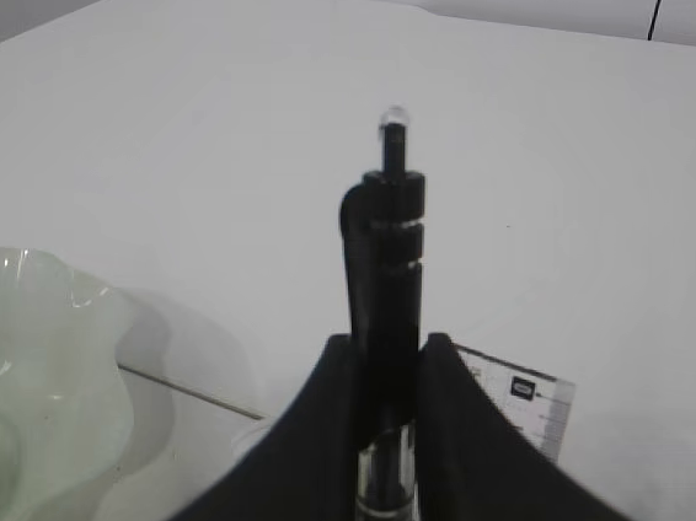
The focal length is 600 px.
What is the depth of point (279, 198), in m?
0.45
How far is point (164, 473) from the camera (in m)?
0.28
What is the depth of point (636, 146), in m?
0.49
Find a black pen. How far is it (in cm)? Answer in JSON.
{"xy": [389, 236], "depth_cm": 10.6}
